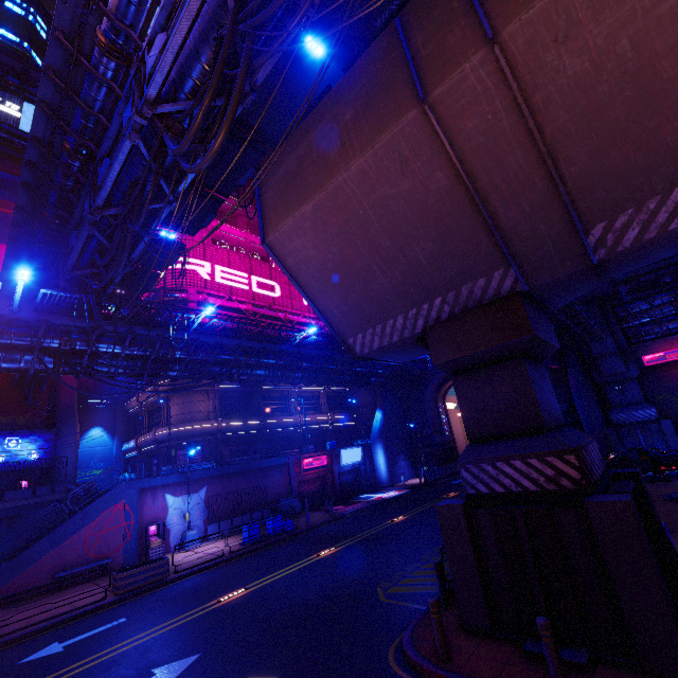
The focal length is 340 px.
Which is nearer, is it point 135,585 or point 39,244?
point 135,585

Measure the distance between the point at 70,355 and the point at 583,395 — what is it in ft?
119

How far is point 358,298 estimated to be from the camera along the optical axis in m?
10.4

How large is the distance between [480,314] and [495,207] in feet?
8.95

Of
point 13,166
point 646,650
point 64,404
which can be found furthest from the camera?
point 13,166

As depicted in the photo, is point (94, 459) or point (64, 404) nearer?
point (64, 404)

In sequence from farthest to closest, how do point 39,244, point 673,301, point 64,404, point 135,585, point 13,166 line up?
point 13,166, point 64,404, point 673,301, point 39,244, point 135,585

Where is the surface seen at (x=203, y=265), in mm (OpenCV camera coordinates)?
(-14232, -7758, 35719)

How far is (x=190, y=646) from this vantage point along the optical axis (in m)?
9.70

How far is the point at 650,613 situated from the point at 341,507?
2546 cm

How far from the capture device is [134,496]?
21.1 m

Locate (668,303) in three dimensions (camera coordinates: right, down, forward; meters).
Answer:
(26.09, -2.81, 26.80)

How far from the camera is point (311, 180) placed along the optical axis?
926 centimetres

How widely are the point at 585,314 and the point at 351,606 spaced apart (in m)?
19.4

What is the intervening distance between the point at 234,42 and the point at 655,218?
9.99m

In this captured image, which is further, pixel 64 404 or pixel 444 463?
pixel 444 463

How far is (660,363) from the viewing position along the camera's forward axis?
92.2 feet

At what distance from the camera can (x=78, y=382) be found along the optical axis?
37.1m

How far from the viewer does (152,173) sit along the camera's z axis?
11422 millimetres

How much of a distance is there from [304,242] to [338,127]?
3051 millimetres

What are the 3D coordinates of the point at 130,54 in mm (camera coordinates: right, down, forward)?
(-6899, -9426, 11234)

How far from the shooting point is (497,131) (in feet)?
22.4

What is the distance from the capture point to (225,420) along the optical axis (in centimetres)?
3278
